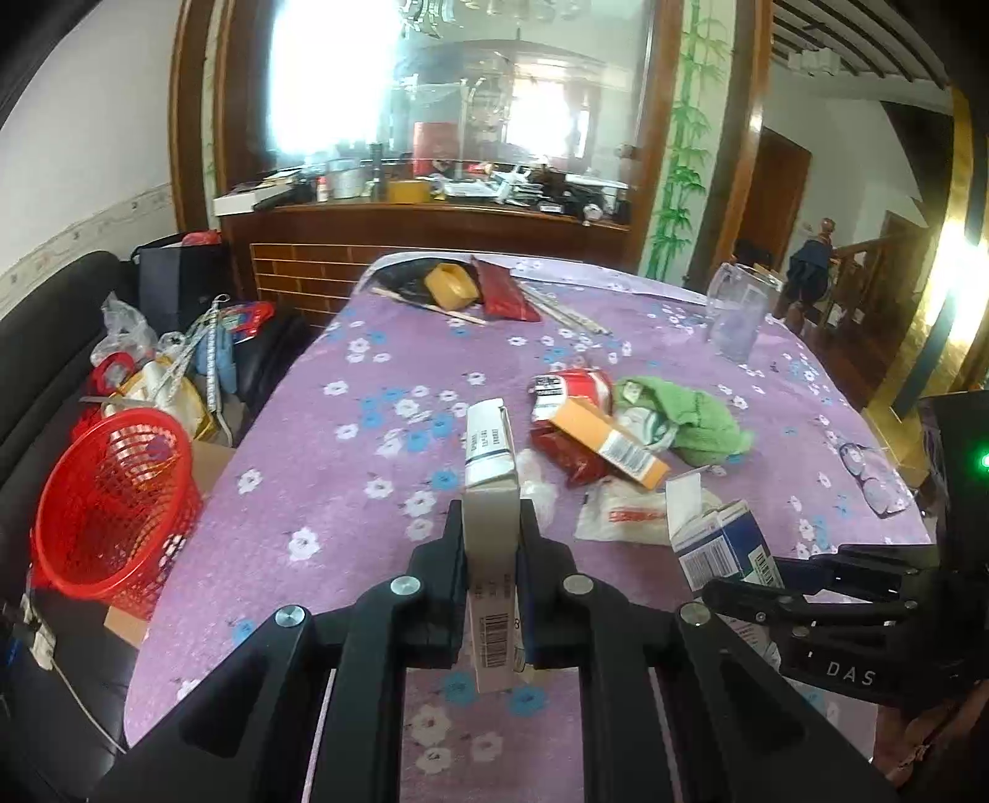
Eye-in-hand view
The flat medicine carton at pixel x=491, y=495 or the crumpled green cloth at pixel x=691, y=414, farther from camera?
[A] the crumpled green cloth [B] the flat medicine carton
A
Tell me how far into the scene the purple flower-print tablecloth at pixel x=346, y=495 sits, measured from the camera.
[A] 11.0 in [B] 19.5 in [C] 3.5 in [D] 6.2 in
A
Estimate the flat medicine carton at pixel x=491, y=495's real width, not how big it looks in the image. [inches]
0.5 in.
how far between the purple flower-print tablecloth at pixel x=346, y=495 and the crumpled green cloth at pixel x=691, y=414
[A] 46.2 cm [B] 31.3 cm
B
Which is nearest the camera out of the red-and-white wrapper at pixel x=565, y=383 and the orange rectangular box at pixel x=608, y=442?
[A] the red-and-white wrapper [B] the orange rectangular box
B
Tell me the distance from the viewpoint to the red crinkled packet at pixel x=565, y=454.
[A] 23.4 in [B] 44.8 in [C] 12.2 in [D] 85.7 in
C
